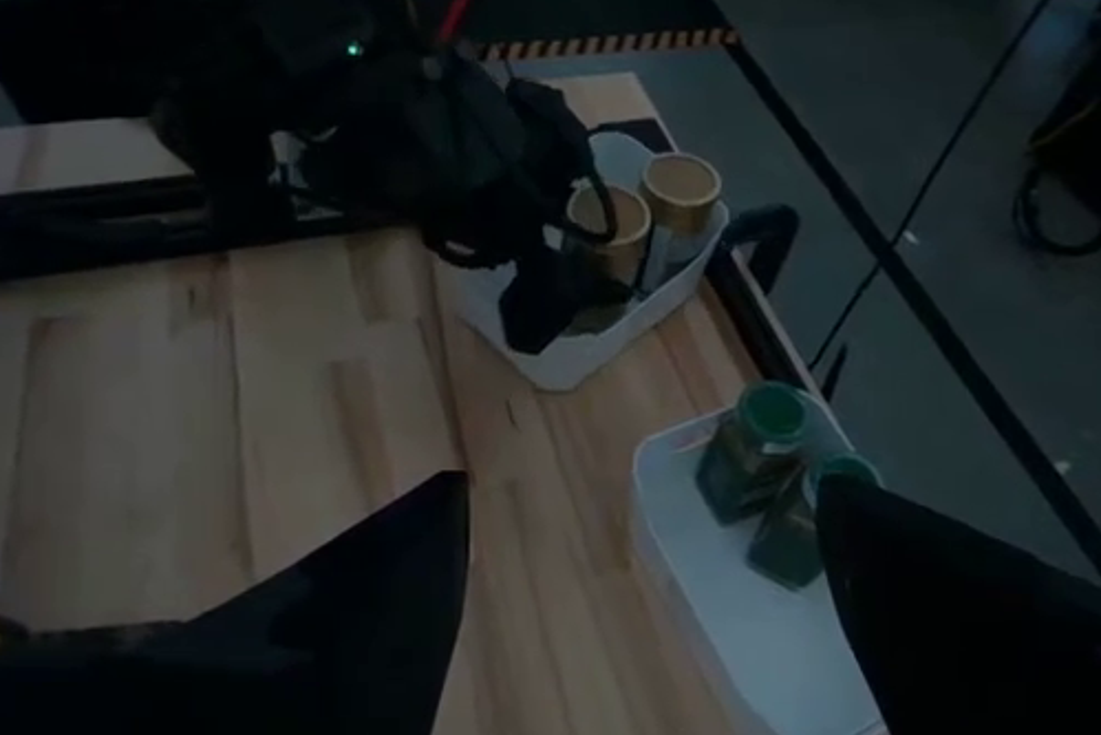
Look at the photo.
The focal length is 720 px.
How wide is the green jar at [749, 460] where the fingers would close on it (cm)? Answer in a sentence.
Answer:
The breadth of the green jar at [749, 460] is about 5.0 centimeters.
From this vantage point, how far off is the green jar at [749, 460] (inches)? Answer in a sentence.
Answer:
The range from the camera to the green jar at [749, 460] is 17.0 inches.
